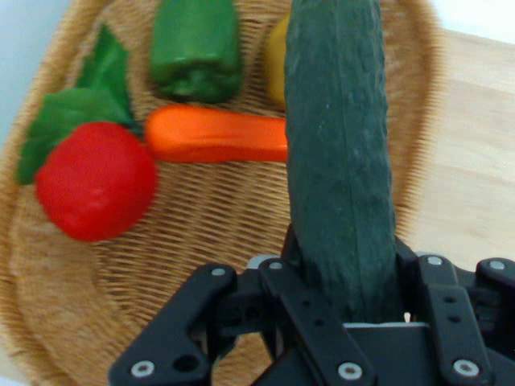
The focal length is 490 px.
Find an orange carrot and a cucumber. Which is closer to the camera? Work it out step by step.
Orange carrot: pixel (213, 133), depth ≈ 35.2 cm
Cucumber: pixel (338, 145), depth ≈ 15.3 cm
Depths: 15.3 < 35.2
Closer to the camera: cucumber
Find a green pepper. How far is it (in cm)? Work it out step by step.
Location: (195, 48)
Endpoints: (150, 51), (240, 51)
Size in the image = 240 − 150 = 90 px
Physical size ≈ 6.4 cm
Depth = focal length × physical size / size in the image = 490 × 6.4 / 90 = 34.8 cm
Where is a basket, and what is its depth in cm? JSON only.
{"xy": [202, 233], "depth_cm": 36.5}
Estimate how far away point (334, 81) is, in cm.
15.6
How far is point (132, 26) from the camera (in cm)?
37.7
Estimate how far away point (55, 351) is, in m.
0.31
